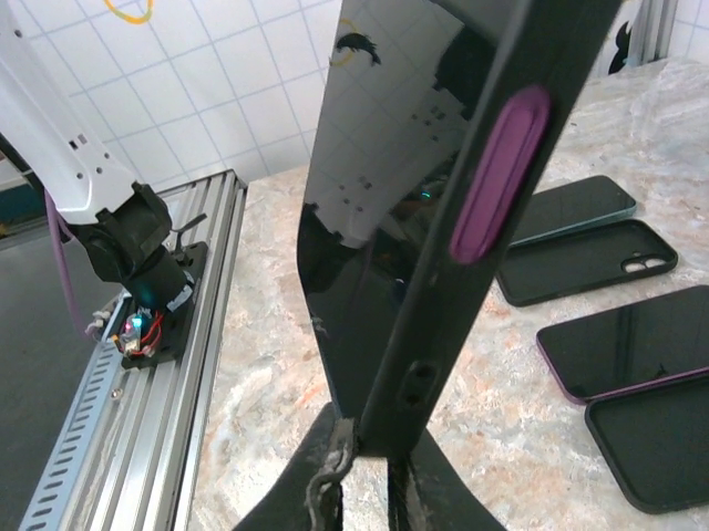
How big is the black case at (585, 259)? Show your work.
True span ≈ 15.1 cm
Edge pixels: (498, 281), (664, 241)
Span in the image = sqrt((664 - 498)^2 + (281 - 241)^2) = 171 px
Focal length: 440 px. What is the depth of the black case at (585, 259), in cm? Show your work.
Distance = focal length * true span / span in the image = 440 * 15.1 / 171 = 38.9 cm
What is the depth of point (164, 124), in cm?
70.3
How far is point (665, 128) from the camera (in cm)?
52.9
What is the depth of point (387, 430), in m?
0.069
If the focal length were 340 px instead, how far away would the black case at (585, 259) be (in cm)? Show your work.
Distance = focal length * true span / span in the image = 340 * 15.1 / 171 = 30.0 cm
